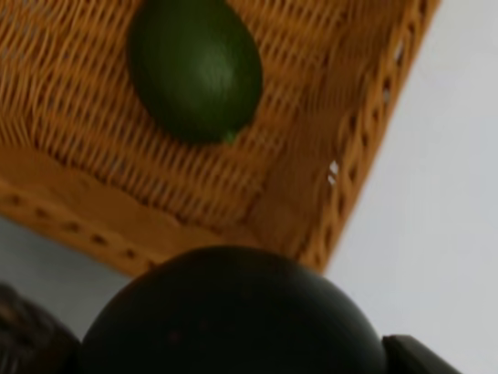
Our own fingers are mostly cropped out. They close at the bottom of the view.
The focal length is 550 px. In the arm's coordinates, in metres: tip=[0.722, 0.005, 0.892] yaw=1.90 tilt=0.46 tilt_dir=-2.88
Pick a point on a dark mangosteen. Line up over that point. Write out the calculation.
Dark mangosteen: pixel (229, 338)
Spot straight below the gripper: (226, 357)
Gap right in the picture ≈ -0.001 m
Gap up in the picture ≈ 0.011 m
Picture right, in the arm's axes = (cos(yaw), sin(yaw)) = (cos(1.90), sin(1.90)) = (-0.323, 0.946)
Picture up, in the arm's axes = (-sin(yaw), cos(yaw)) = (-0.946, -0.323)
Move = gap right × picture right + gap up × picture up = -0.001 × (-0.323, 0.946) + 0.011 × (-0.946, -0.323) = (-0.010, -0.004) m
Goal = tip + move = (0.722, 0.005) + (-0.010, -0.004) = (0.712, 0.001) m
Distance to move = √((-0.010)² + (-0.004)²) = 0.011 m
Already lined up (within 0.02 m)? 0.011 < 0.02, so yes
